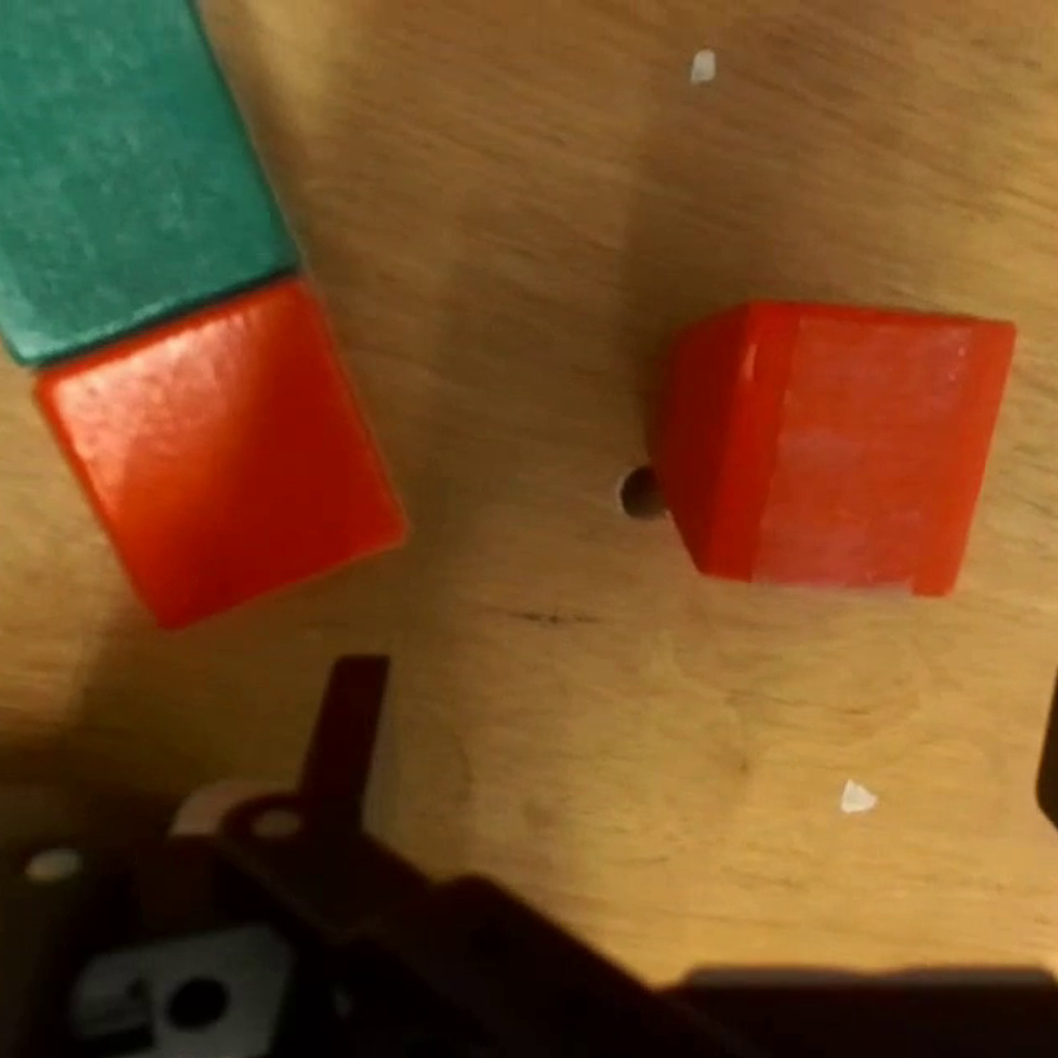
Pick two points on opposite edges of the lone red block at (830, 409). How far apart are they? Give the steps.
Physical size ~ 3.7 cm
Opposite edges: (814, 585), (841, 304)
Apparent size = sqrt((841 - 814)**2 + (585 - 304)**2) = 282 px
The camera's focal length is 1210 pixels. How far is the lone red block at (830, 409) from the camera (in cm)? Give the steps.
Depth = focal length * physical size / apparent size = 1210 * 3.7 / 282 = 15.9 cm
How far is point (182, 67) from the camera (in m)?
0.14
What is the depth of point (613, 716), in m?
0.21
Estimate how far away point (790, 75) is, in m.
0.18
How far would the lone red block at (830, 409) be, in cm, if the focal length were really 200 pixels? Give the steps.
Depth = focal length * physical size / apparent size = 200 * 3.7 / 282 = 2.6 cm
